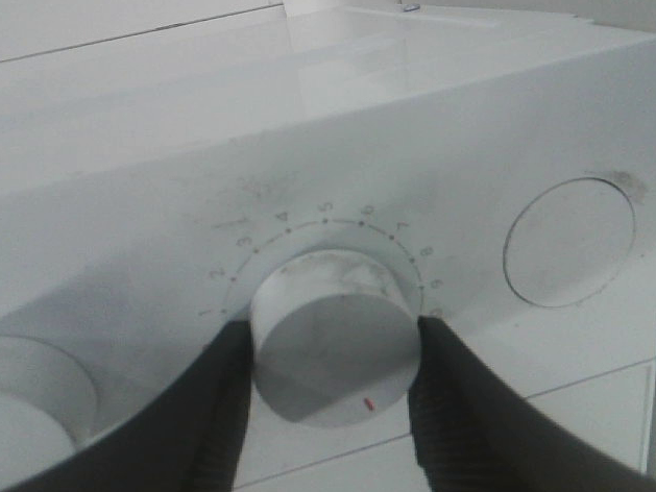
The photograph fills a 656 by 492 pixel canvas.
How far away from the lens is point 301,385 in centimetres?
11.0

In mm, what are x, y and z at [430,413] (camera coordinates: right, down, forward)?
(19, 32, 101)

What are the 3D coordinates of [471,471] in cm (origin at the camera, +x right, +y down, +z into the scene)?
(2.1, 3.3, 7.9)

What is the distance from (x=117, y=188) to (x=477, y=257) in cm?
8.3

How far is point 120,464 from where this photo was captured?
66mm

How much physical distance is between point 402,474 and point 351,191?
0.090m

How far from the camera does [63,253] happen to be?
10.7cm

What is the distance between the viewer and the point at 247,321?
118mm

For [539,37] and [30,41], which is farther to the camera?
[30,41]

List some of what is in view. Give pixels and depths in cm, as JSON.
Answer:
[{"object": "round flush disc", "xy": [569, 241], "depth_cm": 13.0}]

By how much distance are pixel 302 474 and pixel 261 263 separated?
67mm

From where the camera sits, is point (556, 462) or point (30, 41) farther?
point (30, 41)

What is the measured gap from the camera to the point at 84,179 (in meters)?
0.102

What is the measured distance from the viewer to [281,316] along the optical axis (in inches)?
4.09

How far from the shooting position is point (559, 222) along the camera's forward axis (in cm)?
12.7

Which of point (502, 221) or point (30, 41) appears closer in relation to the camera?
point (502, 221)

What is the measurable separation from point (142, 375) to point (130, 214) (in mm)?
40

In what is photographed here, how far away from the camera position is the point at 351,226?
0.384 feet
